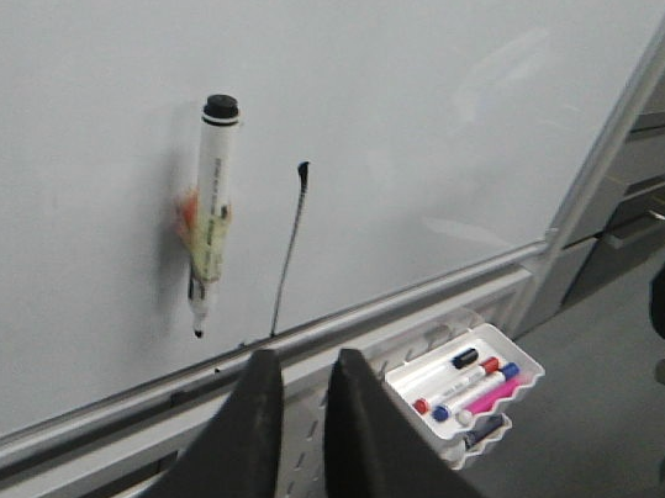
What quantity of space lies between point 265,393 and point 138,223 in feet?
0.660

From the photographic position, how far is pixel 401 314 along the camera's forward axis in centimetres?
55.9

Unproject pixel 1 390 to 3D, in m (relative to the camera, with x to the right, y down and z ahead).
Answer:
(-0.150, 0.064, 0.276)

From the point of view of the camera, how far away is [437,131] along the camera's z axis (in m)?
0.405

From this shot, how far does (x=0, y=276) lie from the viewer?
0.241m

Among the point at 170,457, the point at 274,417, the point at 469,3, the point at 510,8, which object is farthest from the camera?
the point at 170,457

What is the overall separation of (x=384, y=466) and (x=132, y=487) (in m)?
0.388

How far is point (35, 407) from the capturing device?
297 mm

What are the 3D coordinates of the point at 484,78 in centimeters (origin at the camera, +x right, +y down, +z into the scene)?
(10.1, -11.4, 40.7)

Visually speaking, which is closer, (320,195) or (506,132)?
(320,195)

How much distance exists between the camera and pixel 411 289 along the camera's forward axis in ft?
1.729

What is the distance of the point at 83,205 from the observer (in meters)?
0.248

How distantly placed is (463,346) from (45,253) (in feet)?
1.801

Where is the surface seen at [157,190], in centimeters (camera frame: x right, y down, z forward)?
(-7.9, -2.6, 27.1)

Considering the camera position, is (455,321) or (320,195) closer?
(320,195)

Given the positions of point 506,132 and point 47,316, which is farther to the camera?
point 506,132

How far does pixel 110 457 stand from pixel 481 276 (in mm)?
421

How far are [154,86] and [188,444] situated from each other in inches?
10.19

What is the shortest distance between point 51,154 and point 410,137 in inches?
8.96

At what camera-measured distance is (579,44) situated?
1.556ft

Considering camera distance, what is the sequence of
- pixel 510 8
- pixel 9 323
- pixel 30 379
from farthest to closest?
pixel 510 8
pixel 30 379
pixel 9 323

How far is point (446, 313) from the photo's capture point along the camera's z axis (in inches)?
24.03

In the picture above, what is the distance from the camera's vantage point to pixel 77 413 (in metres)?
0.321
